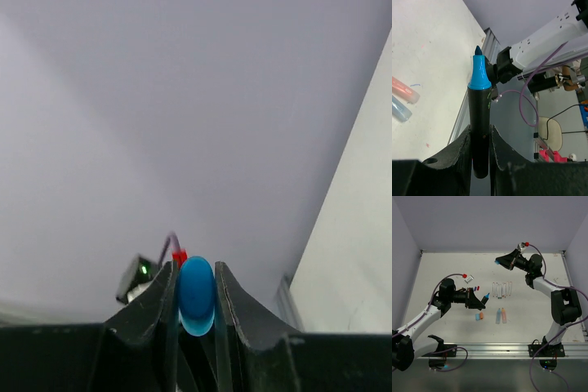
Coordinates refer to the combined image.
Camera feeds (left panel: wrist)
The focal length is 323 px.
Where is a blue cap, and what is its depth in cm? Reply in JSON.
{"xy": [197, 301], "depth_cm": 12.7}
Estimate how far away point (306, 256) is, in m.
0.77
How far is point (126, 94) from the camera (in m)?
0.70
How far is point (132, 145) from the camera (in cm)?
73.7
